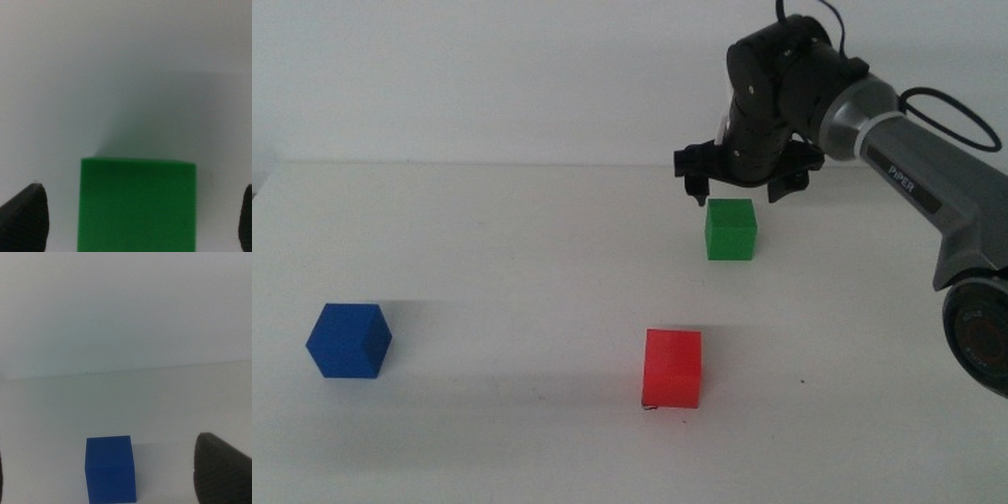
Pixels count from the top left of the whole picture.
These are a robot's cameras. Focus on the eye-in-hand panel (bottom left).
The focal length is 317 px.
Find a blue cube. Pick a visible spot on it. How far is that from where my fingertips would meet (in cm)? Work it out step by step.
Where the fingertips would meet: at (97, 460), depth ≈ 11.9 cm
Blue cube: at (110, 468), depth ≈ 31.0 cm
Ahead = object depth - fingertip depth = 31.0 - 11.9 = 19.1 cm
Right of the fingertips ≈ 1.9 cm
Down from the fingertips ≈ 5.7 cm
Straight-line distance = √(ahead² + right² + down²) = √(19.1² + 1.9² + 5.7²) = 20.0 cm
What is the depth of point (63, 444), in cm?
43.9
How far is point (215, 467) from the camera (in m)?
0.10
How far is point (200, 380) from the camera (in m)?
0.57
